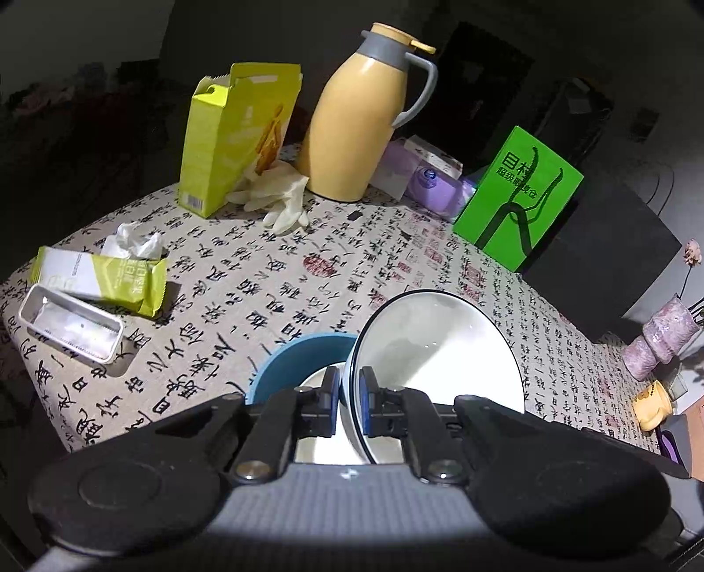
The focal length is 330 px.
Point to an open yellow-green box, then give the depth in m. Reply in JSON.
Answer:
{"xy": [233, 136], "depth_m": 0.352}

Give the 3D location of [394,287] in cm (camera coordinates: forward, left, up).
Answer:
(45.1, -6.0, 0.7)

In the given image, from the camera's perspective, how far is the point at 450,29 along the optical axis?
309.6 centimetres

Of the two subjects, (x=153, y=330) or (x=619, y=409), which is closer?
(x=153, y=330)

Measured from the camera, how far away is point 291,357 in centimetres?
22.6

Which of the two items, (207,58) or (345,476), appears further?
(207,58)

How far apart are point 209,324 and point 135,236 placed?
128 mm

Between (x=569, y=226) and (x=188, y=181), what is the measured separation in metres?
0.70

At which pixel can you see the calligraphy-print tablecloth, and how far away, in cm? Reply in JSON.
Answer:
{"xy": [307, 263], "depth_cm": 41.6}

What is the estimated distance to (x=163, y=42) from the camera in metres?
1.78

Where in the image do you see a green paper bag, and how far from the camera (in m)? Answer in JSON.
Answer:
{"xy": [520, 197], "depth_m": 0.595}

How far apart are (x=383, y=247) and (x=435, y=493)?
477 mm

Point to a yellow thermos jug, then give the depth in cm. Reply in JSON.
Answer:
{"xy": [356, 123], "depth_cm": 47.2}

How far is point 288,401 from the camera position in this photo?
0.306 ft

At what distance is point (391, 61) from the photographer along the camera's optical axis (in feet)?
1.37

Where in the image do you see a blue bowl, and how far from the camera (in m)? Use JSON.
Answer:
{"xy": [286, 360], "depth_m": 0.223}

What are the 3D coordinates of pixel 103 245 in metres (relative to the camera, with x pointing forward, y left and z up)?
(0.294, 0.281, 0.054)

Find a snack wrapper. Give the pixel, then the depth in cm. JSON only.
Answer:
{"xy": [106, 278], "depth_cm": 24.4}

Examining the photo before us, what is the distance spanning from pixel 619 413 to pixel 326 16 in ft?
10.36

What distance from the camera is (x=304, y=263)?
1.353 feet

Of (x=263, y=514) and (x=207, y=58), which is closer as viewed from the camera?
(x=263, y=514)

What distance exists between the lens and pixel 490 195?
2.035 feet

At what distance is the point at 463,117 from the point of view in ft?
12.25
